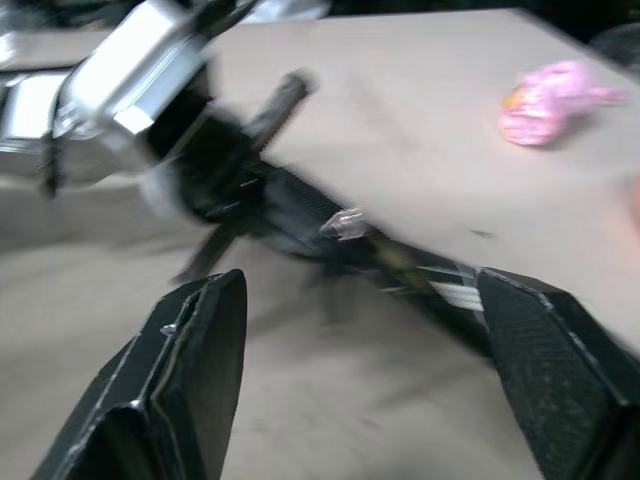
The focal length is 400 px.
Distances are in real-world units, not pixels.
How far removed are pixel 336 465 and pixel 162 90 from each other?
0.599 ft

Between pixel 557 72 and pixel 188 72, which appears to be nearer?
pixel 188 72

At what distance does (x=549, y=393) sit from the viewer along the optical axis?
0.069 meters

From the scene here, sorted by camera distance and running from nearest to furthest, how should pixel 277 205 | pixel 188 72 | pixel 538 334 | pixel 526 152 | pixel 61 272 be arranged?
pixel 538 334 < pixel 188 72 < pixel 277 205 < pixel 61 272 < pixel 526 152

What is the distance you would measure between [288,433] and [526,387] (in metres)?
0.150

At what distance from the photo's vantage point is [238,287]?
0.092 m

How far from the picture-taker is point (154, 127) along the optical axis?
149mm

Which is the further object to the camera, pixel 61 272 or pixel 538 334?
pixel 61 272

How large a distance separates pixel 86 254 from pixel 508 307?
265 millimetres

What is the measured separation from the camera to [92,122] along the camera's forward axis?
0.482 feet

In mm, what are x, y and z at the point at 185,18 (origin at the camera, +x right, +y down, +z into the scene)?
(-48, -82, 144)

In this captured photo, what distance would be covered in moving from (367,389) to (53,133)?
0.221 meters

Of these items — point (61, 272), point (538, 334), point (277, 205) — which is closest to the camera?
point (538, 334)

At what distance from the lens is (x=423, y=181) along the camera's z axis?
33.4cm

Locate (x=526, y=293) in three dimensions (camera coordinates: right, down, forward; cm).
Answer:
(4.2, 1.0, 7.8)

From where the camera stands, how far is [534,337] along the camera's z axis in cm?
7.4

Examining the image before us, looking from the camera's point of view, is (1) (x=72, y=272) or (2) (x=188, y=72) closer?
(2) (x=188, y=72)

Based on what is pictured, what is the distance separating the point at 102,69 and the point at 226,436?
133 millimetres

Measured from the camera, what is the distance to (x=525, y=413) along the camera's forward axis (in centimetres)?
7.7

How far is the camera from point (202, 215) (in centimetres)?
19.4

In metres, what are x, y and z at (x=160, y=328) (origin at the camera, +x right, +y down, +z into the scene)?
(-0.026, 0.015, 0.067)

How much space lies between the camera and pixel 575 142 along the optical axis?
387 millimetres

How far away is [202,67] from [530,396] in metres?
0.148
